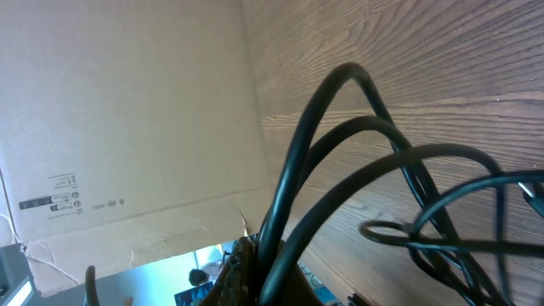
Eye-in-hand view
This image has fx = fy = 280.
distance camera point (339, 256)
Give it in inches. Approx. 22.7 inches.
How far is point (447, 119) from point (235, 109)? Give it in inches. Approx. 25.0 inches.
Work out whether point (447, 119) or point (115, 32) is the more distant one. Point (115, 32).
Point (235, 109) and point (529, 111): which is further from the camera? Point (235, 109).
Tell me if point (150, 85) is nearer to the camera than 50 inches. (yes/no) Yes.
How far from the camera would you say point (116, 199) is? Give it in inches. Approx. 29.4 inches.
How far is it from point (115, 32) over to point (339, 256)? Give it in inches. Approx. 30.8 inches.
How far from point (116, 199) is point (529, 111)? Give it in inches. Approx. 32.9 inches.
